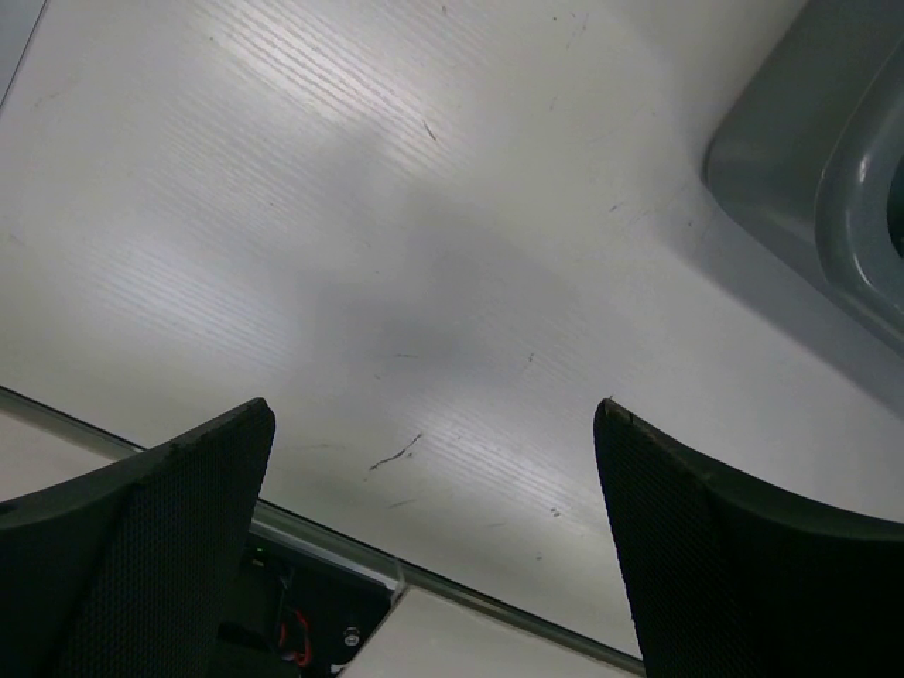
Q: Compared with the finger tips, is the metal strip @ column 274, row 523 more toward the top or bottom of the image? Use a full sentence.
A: The metal strip @ column 274, row 523 is closer to the bottom edge than the finger tips.
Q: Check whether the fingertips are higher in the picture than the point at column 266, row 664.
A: Yes.
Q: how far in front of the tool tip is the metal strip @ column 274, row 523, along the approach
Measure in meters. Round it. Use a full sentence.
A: The along-axis distance from the fingertips to the metal strip @ column 274, row 523 works out to 0.05 m.
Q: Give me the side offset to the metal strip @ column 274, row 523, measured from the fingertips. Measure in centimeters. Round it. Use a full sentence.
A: The left/right gap between the gripper fingers and the metal strip @ column 274, row 523 measures 11 cm to the left.
